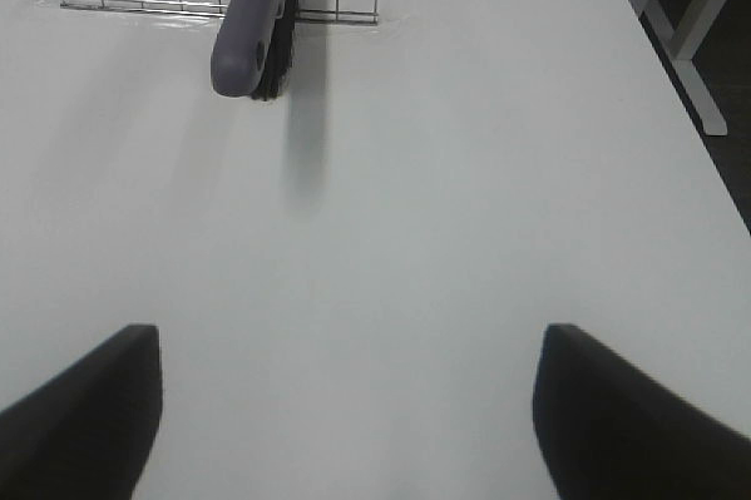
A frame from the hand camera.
Operator: What left-right shift would put the TCP in line with the brush @ column 255, row 16?
1: 48 mm left 2: 48 mm right
Robot: 1
Operator: From the hand camera, give the brush @ column 255, row 16's vertical offset from the gripper centerline.
1: 46 mm up 2: 46 mm down
Robot: 1
